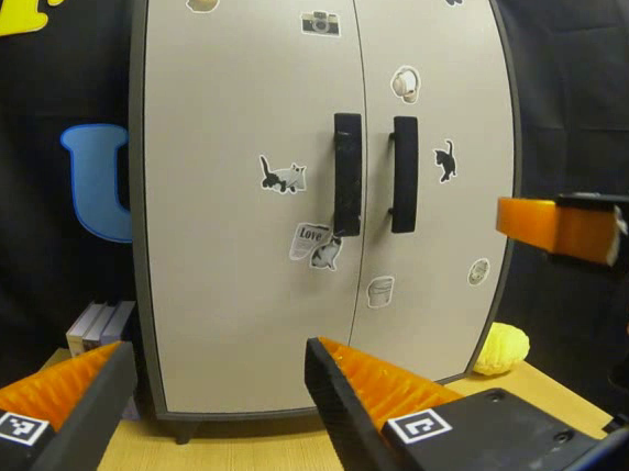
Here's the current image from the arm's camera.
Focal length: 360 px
How big is the depth gap between the cabinet @ x=326, y=145 and the spot at pixel x=442, y=396, in centimetres? Just the number.
Answer:
28.3
Tell me how far into the scene the spot at pixel x=285, y=167 sits, measured from the camera. [centimetres] Just the number.
Answer:
38.4
From the camera, how far is the spot at pixel x=268, y=236, in centimetres? Just the number.
Answer:
40.3
what depth is the spot at pixel x=351, y=33 at
[centimetres] Just the number.
Answer:
36.1
How much distance separates the camera from the spot at pixel x=406, y=287, in centimetres? Just the number.
Answer:
47.2
Which of these is closer to the viewer: the spot at pixel x=482, y=292 or the spot at pixel x=255, y=231?
Answer:
spot at pixel x=255, y=231
